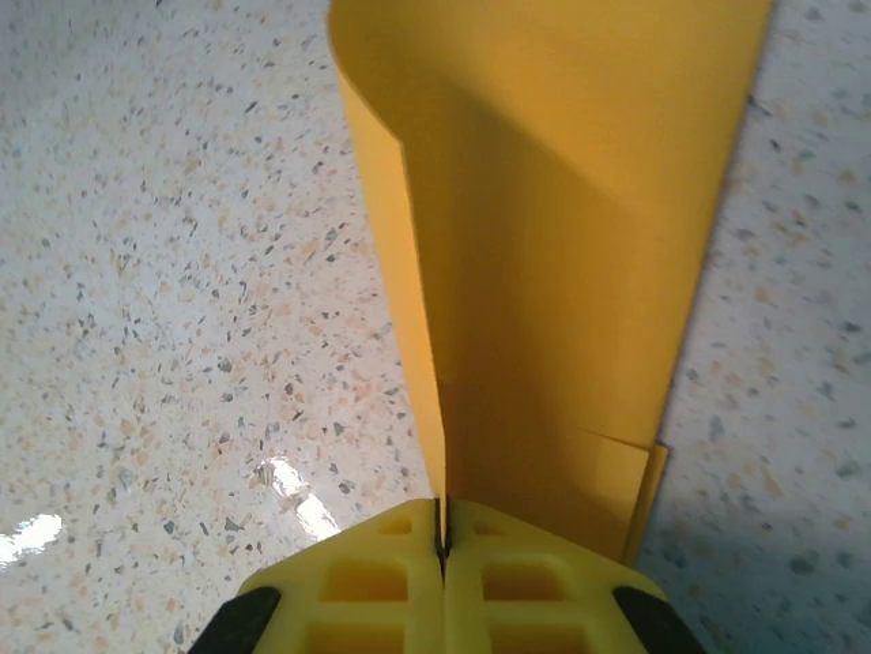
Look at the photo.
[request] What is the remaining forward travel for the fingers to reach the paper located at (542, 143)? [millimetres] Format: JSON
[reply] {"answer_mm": 54}
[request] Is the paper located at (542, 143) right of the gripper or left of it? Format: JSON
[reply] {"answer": "right"}
